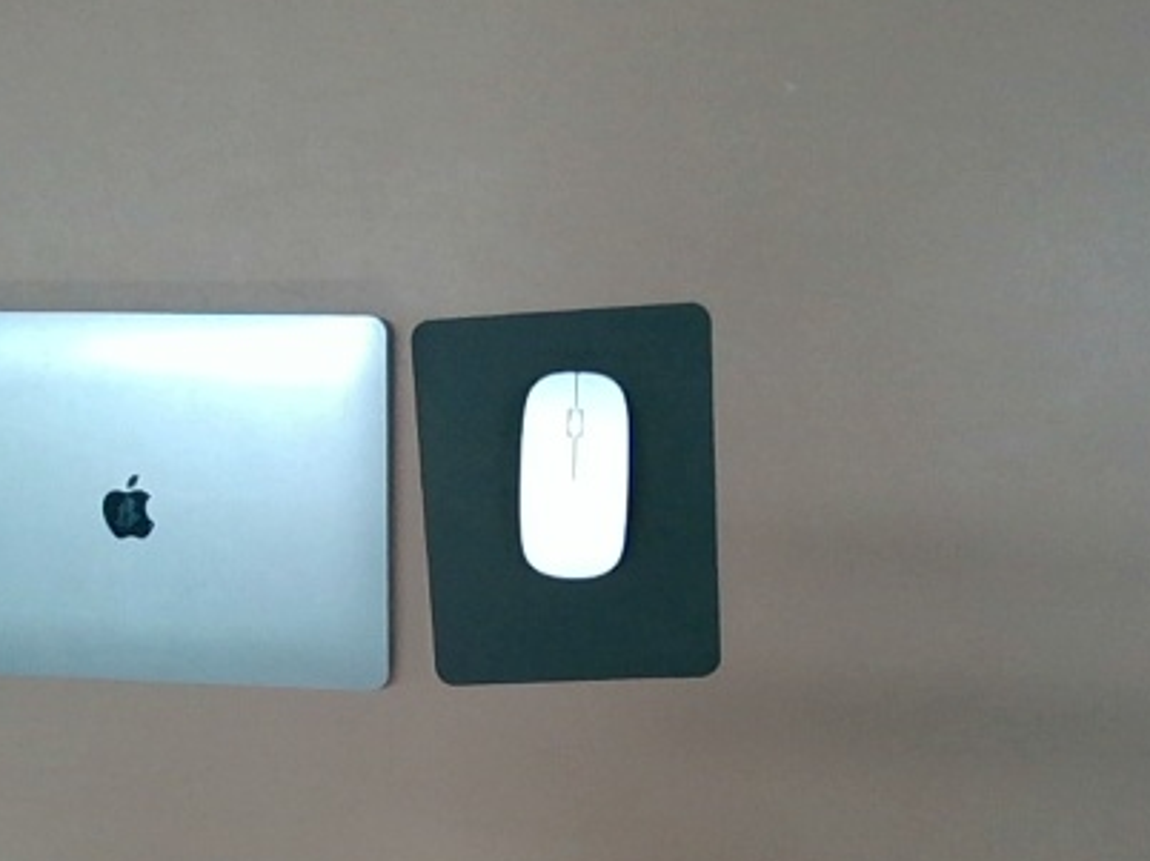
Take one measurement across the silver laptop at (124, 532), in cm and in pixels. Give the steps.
Actual size ≈ 20.8 cm
Edge pixels: (123, 677), (127, 316)
Size in pixels = sqrt((127 - 123)^2 + (677 - 316)^2) = 361 px
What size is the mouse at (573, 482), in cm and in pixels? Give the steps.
Actual size ≈ 11.4 cm
Edge pixels: (573, 370), (573, 579)
Size in pixels = 579 - 370 = 209 px
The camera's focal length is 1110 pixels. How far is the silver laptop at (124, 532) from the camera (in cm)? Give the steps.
Depth = focal length * actual size / size in pixels = 1110 * 20.8 / 361 = 64.0 cm
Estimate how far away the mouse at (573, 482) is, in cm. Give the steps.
Depth = focal length * actual size / size in pixels = 1110 * 11.4 / 209 = 60.5 cm
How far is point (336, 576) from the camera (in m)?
0.633
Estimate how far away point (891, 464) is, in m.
0.607
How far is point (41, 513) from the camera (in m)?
0.640
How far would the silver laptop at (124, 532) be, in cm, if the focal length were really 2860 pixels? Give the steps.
Depth = focal length * actual size / size in pixels = 2860 * 20.8 / 361 = 164.8 cm
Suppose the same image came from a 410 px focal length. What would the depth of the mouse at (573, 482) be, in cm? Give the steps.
Depth = focal length * actual size / size in pixels = 410 * 11.4 / 209 = 22.4 cm
